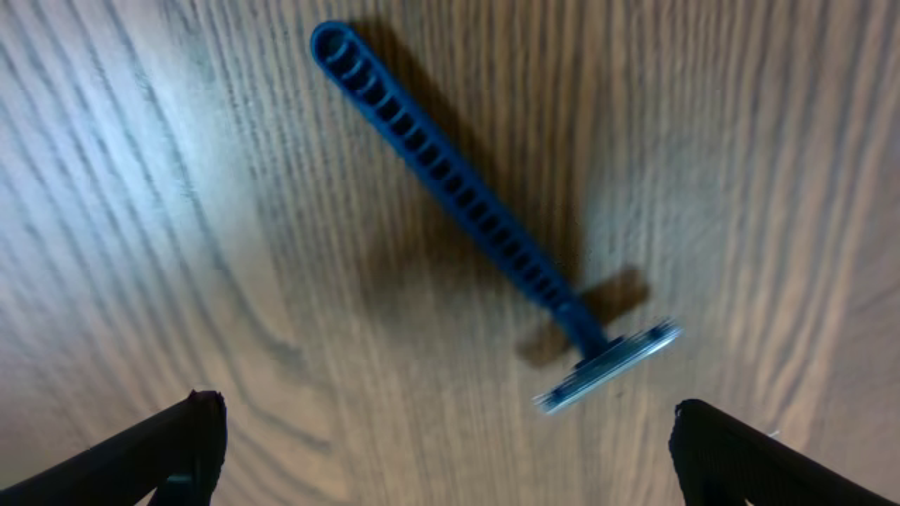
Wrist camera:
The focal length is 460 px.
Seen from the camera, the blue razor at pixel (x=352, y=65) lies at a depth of ten centimetres.
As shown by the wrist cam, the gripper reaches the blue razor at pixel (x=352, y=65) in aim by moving up.
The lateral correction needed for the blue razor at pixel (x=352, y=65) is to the left.
